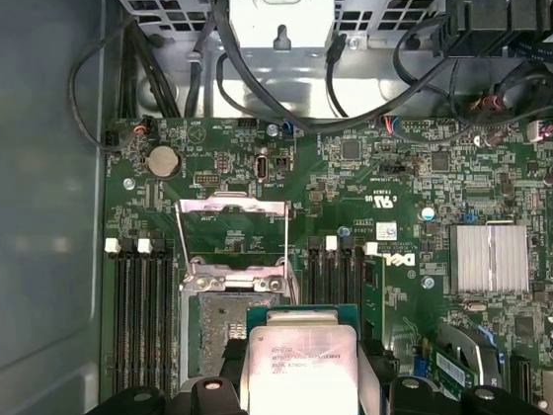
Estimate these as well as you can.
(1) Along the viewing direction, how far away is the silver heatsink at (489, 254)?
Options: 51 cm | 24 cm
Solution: 24 cm
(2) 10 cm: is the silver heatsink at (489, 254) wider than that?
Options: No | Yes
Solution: No
